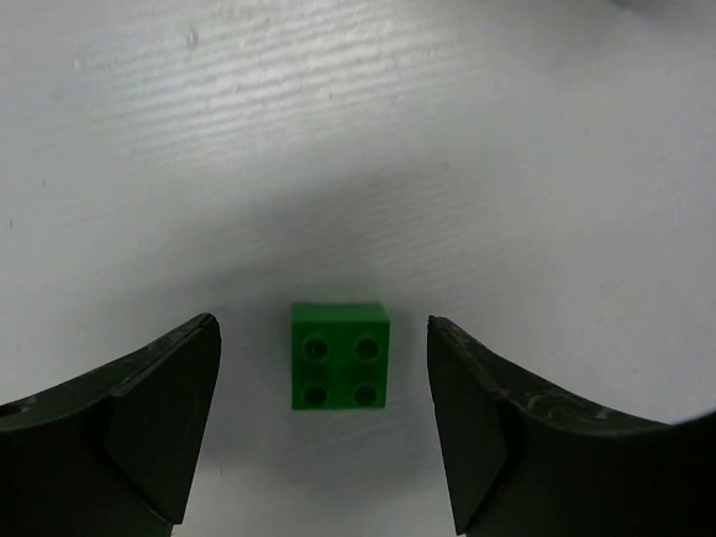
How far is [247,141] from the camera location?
155 mm

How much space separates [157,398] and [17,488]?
4.2 cm

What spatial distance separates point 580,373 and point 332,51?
14.9 centimetres

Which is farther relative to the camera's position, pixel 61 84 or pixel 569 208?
pixel 569 208

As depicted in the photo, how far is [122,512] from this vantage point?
83 mm

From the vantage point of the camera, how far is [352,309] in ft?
0.54

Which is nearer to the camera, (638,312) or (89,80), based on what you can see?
(89,80)

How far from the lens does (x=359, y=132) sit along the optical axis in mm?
158

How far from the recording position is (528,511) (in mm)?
69

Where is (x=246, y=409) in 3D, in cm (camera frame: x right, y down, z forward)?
(-4.1, 5.2, 17.7)

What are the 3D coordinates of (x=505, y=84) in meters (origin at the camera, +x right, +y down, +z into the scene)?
(0.048, -0.060, 0.160)

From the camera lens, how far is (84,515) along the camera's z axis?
0.234ft

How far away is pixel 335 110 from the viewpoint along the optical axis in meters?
0.16

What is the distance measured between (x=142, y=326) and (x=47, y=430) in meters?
0.11

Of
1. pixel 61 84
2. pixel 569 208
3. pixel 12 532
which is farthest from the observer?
pixel 569 208

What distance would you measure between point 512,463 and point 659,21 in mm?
159

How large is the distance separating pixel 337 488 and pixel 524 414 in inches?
5.40

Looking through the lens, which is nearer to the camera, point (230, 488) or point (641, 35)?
point (641, 35)

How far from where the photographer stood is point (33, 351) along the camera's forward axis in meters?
0.16

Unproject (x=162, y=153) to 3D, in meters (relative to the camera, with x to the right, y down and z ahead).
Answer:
(-0.063, -0.037, 0.153)

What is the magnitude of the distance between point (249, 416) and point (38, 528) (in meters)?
0.12

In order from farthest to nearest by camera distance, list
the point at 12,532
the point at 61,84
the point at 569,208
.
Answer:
the point at 569,208
the point at 61,84
the point at 12,532

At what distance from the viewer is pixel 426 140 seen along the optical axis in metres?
0.16
